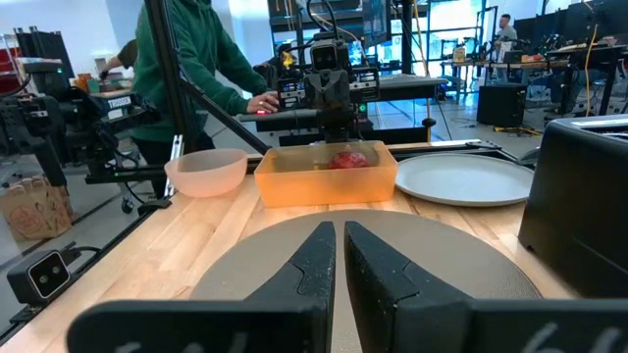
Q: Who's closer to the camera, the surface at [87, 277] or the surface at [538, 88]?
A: the surface at [87, 277]
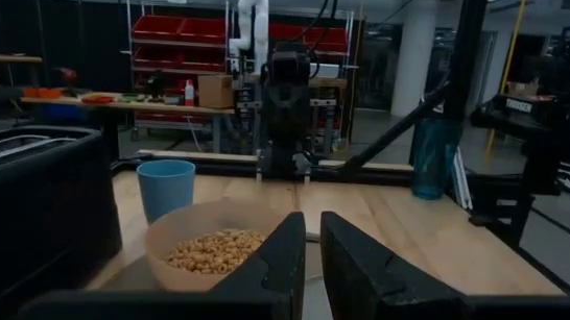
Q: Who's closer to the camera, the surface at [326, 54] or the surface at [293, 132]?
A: the surface at [293, 132]
